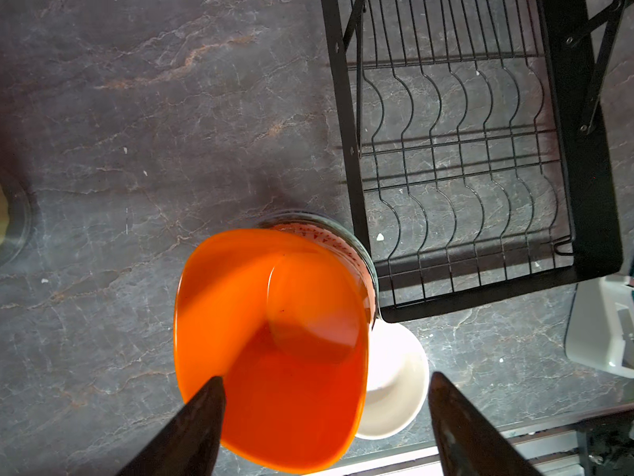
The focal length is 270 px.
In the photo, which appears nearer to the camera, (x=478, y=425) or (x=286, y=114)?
(x=478, y=425)

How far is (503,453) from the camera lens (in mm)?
60

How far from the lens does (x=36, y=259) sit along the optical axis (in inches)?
10.84

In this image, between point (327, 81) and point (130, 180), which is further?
point (327, 81)

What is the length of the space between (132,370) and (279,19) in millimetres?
392

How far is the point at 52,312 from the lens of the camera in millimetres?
276

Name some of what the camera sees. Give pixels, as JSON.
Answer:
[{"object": "large orange plastic bowl", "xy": [278, 350]}]

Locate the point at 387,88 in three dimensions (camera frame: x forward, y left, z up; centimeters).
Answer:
(31.5, -8.5, 16.6)

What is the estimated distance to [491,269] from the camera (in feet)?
1.069

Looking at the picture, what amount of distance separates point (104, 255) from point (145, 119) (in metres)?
0.140

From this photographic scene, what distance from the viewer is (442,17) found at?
32.0 centimetres

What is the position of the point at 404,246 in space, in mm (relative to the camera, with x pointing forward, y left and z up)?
(317, -105, -10)

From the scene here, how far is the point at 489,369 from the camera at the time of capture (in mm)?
330

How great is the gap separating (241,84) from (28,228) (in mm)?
250

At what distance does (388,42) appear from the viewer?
0.312 meters

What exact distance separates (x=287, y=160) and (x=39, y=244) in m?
0.260

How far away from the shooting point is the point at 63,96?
0.282 meters
